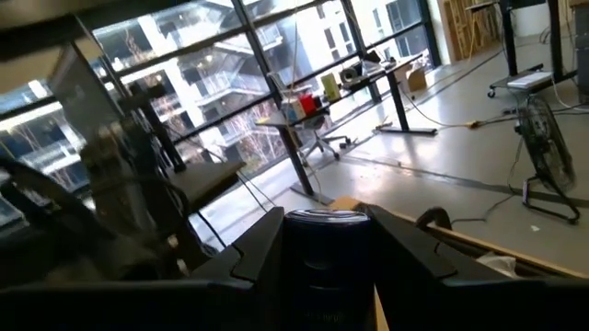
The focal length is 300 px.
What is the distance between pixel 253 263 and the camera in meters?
0.06

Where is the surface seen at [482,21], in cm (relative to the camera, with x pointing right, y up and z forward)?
(285.6, 227.0, 463.0)

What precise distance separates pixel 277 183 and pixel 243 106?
41.53 inches

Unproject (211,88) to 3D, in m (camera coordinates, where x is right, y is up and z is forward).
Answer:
(-1.028, 0.891, 3.420)

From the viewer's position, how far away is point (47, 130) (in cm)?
279.1

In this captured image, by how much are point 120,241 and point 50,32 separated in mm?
3507

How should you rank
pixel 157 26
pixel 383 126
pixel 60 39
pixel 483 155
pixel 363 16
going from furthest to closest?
pixel 363 16 > pixel 383 126 > pixel 157 26 > pixel 60 39 > pixel 483 155

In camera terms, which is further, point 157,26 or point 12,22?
point 157,26

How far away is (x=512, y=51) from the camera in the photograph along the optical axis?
10.190 ft

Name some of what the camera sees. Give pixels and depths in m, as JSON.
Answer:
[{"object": "dark navy tube", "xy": [328, 270], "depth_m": 0.086}]

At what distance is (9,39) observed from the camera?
8.281 ft

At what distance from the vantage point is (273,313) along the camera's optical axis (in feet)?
0.26

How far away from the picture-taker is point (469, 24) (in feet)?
14.90

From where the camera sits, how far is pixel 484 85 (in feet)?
12.00

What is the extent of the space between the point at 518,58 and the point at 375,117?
1.82 metres

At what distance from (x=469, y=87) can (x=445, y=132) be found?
4.267 feet

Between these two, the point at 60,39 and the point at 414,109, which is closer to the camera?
the point at 60,39

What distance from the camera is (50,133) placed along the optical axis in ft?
9.19
